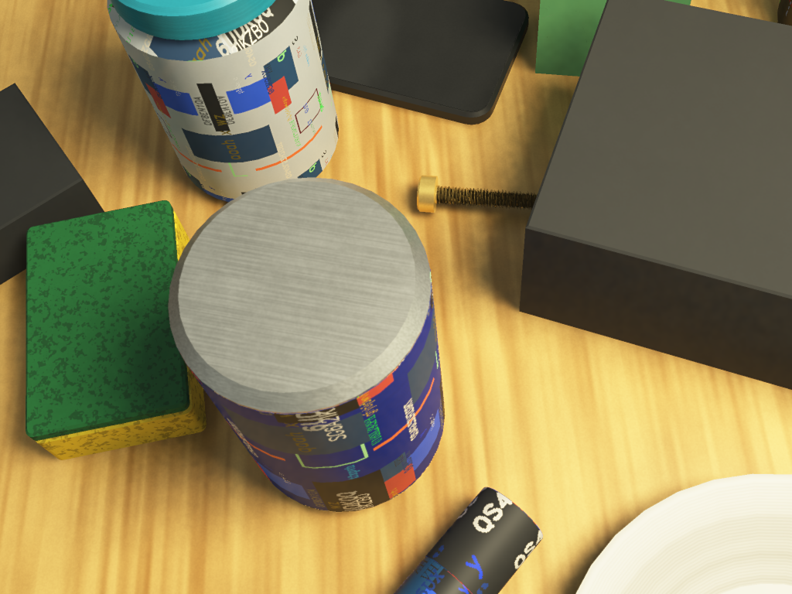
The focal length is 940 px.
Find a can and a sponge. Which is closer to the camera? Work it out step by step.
Can: pixel (315, 339), depth ≈ 25.0 cm
Sponge: pixel (106, 333), depth ≈ 34.8 cm
Depths: 25.0 < 34.8
Closer: can
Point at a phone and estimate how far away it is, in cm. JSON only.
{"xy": [422, 52], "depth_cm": 42.5}
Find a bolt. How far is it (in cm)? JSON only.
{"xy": [466, 196], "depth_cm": 38.6}
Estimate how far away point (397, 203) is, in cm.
39.9
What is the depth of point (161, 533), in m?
0.34
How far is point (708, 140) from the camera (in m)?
0.32
